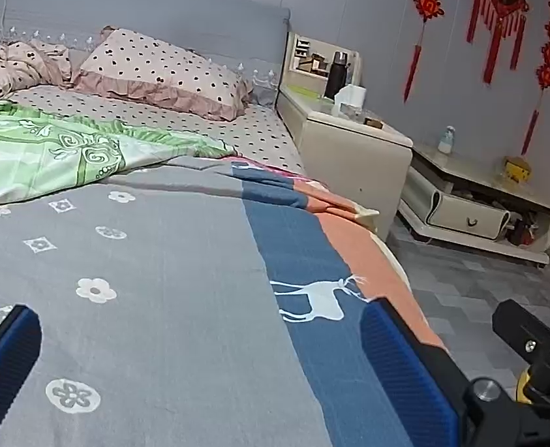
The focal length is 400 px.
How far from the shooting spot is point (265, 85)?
2037mm

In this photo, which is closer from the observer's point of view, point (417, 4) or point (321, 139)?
point (321, 139)

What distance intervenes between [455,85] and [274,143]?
1.882 m

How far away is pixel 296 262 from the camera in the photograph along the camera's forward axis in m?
0.599

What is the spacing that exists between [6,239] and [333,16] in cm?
237.4

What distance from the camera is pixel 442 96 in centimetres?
258.0

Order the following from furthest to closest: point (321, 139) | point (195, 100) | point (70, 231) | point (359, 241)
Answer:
point (195, 100)
point (321, 139)
point (359, 241)
point (70, 231)

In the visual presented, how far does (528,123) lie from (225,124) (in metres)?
2.628

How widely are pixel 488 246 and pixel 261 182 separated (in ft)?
6.619

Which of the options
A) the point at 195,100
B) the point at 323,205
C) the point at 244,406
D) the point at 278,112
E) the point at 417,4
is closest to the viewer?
the point at 244,406

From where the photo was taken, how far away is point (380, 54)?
241.3cm

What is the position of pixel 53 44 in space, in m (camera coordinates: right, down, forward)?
(-1.065, -0.884, 1.610)

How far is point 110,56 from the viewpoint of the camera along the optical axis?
1.604m

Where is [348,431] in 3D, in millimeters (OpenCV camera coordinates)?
(75, 190, 332)

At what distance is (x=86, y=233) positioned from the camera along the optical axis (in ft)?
1.747

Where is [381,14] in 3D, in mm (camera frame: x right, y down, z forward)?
(751, -1320, 2299)

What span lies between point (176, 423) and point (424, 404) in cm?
27.3

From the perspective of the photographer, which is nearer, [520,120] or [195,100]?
[195,100]

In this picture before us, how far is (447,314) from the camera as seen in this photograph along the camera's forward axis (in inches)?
63.44

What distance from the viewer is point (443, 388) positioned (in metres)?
0.082

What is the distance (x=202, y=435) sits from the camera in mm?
296

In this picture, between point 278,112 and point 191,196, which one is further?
point 278,112

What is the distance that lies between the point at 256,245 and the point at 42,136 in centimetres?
53.7
